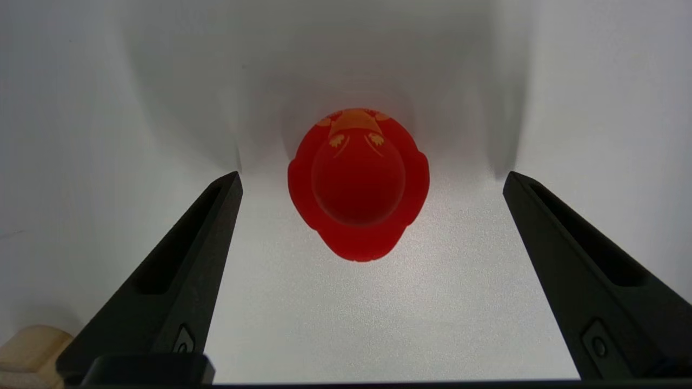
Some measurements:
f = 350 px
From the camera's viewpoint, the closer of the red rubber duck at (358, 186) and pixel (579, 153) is the red rubber duck at (358, 186).
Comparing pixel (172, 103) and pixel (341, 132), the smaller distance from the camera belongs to pixel (341, 132).
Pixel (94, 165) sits 13.2 centimetres from the camera.
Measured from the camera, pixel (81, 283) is 15.3 centimetres away.
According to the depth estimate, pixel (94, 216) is 14.0 centimetres from the camera.
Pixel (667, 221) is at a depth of 14.2 centimetres.
